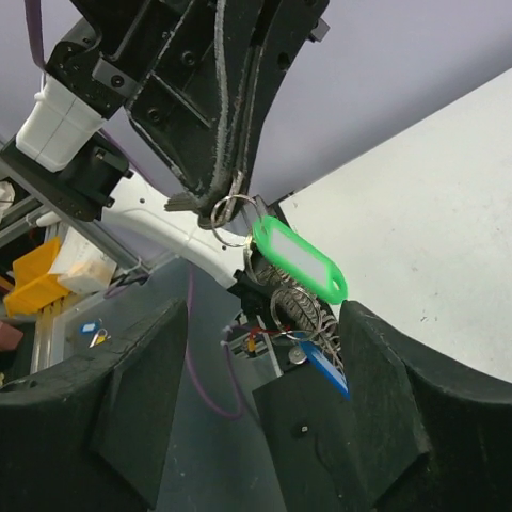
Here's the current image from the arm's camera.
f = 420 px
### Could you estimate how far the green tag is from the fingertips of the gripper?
Approximately 2 centimetres.

